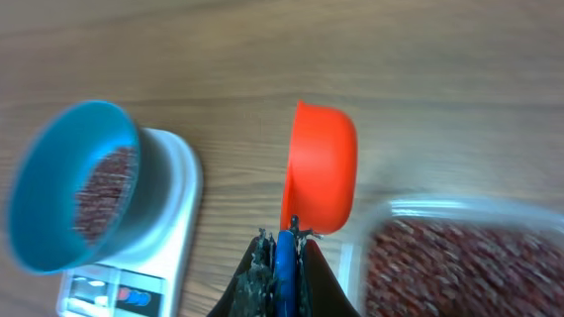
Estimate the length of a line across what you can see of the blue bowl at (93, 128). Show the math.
Physical size ≈ 16.3 cm
Opposite edges: (68, 267), (81, 103)
Size in the image = sqrt((81 - 68)^2 + (267 - 103)^2) = 165 px
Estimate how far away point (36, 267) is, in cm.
28.6
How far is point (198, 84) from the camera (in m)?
0.43
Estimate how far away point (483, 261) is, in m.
0.22
